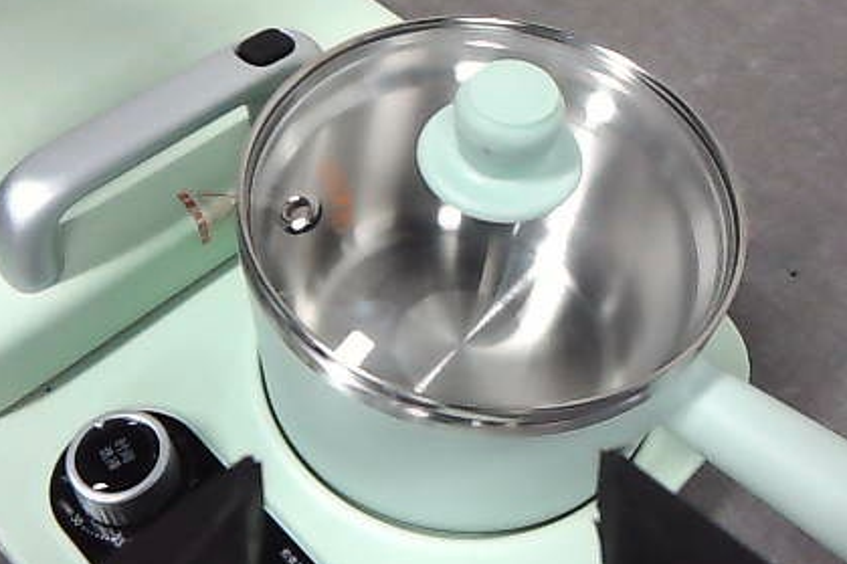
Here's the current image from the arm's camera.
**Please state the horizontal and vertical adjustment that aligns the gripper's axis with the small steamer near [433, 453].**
right 1 millimetre; down 72 millimetres

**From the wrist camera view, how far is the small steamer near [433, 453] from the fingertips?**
139 millimetres

